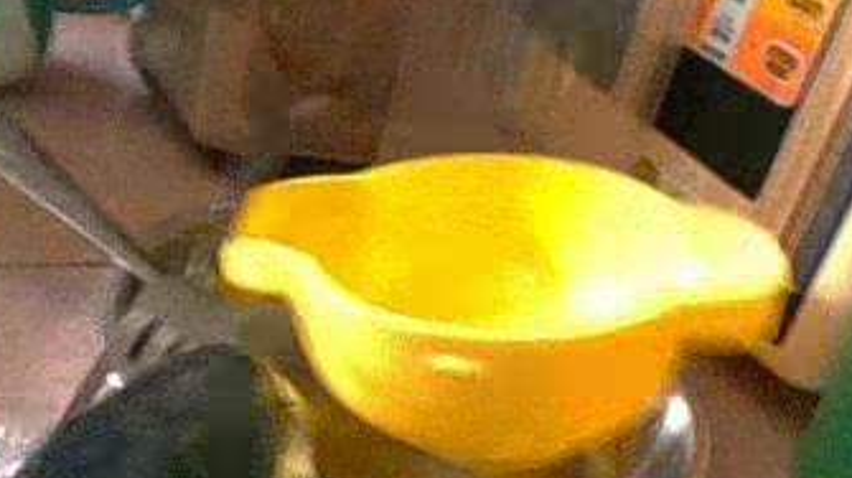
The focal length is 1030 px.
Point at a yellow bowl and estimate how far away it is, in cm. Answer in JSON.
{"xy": [497, 306], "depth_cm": 28.3}
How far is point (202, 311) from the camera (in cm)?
24.5
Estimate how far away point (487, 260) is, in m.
0.288
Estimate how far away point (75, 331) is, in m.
0.281
